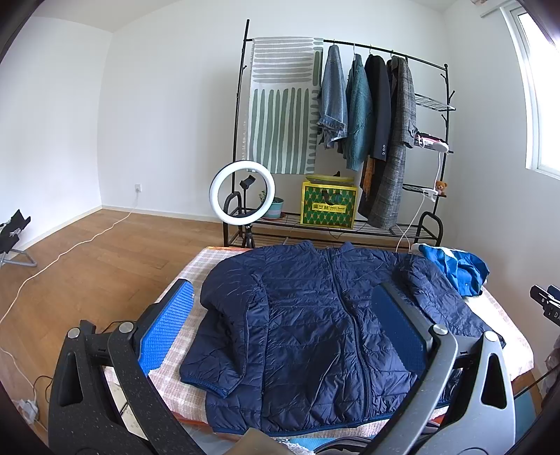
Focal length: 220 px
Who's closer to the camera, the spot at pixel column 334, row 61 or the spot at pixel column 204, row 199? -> the spot at pixel column 334, row 61
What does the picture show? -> A robot's or hand-held gripper's jaws reach toward a dark jacket spread out in a white-walled room with a clothes rack behind it.
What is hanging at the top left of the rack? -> It is a light cloth with green and grey stripes.
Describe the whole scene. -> A navy quilted jacket lies spread on a checked cloth between black gripper fingers with blue pads. Behind it, a black metal rack holds hanging clothes, a striped cloth and a green and yellow box, with a white ring light in front. The room has white walls, a wooden floor with cables on it, and a window on the right.
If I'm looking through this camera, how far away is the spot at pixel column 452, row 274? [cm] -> about 53.4 centimeters
